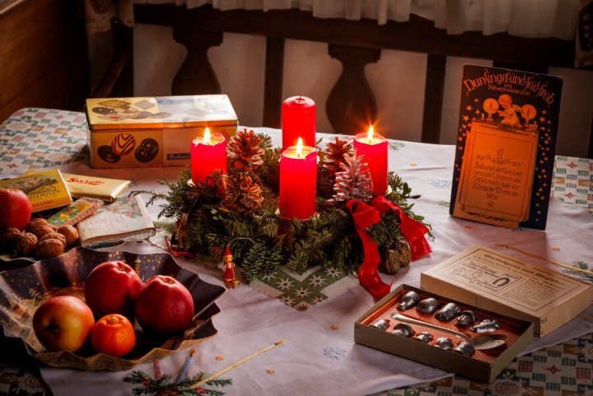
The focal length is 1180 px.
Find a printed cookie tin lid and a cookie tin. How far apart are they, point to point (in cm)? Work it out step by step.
Printed cookie tin lid: at (159, 111), depth ≈ 210.1 cm
Cookie tin: at (152, 128), depth ≈ 205.0 cm
Offset in the image plane ≈ 3.3 cm
Depth offset = 210.1 − 205.0 = 5.1 cm
Distance = √(offset in the image plane² + depth offset²) = √(3.3² + 5.1²) = 6.1 cm
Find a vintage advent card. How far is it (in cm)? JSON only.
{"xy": [506, 147], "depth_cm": 184.1}
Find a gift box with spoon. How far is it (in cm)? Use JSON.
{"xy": [443, 332], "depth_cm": 157.9}
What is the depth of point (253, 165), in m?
1.831
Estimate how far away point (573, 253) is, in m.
1.822
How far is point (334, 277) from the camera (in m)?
1.743
